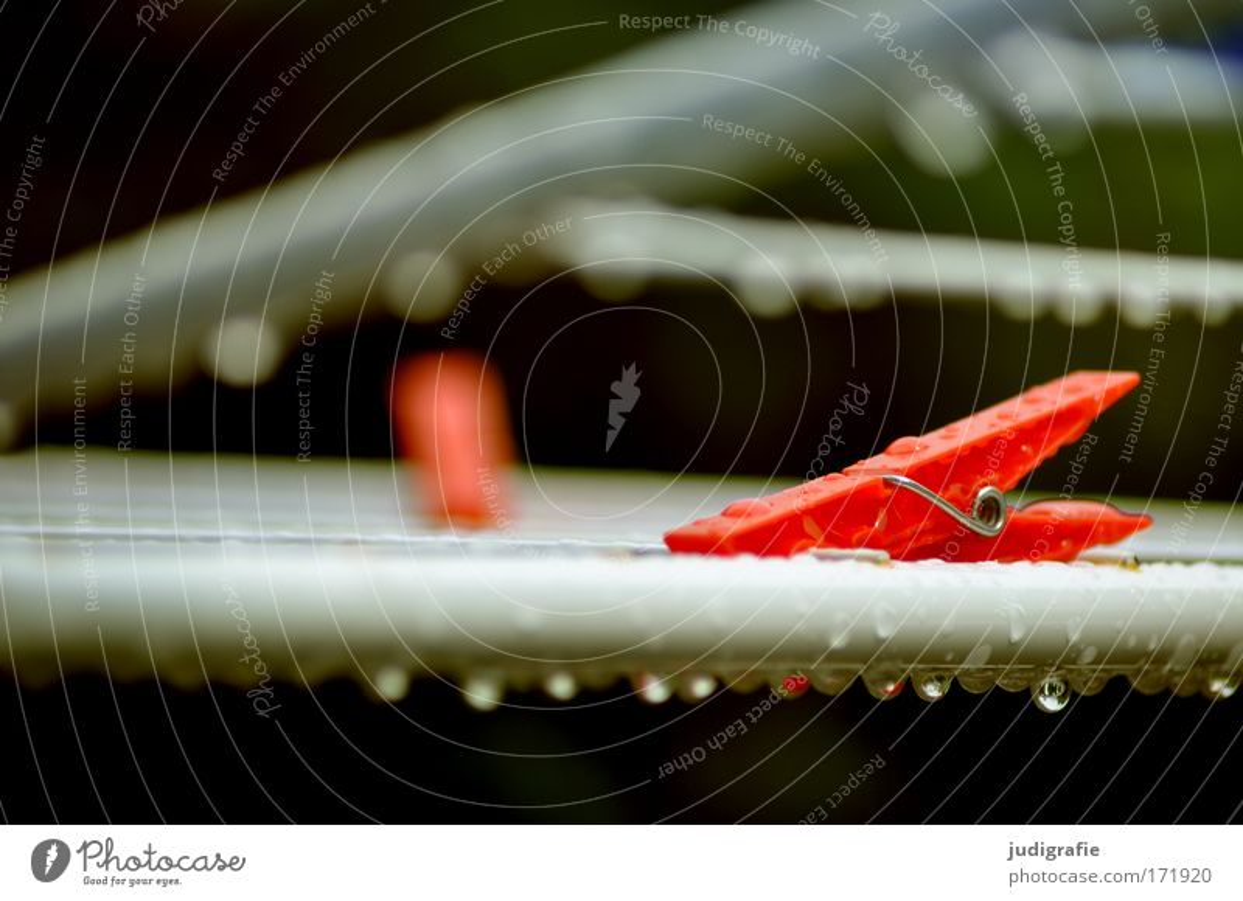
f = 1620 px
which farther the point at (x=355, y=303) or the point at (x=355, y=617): The point at (x=355, y=303)
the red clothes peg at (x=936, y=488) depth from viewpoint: 23.5 centimetres
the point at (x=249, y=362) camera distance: 25.5 centimetres
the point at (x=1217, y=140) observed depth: 28.9 centimetres
